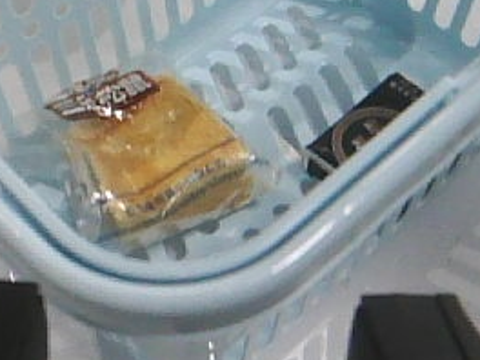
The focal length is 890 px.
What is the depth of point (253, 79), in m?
0.510
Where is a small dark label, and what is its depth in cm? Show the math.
Location: (397, 91)
Endpoints: (308, 169), (410, 81)
Size in the image = sqrt((410 - 308)**2 + (169 - 81)**2) = 135 px
Actual size ~ 7.4 cm
Depth = focal length * actual size / size in the image = 890 * 7.4 / 135 = 48.8 cm
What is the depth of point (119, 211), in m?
0.413
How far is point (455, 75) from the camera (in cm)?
28.8
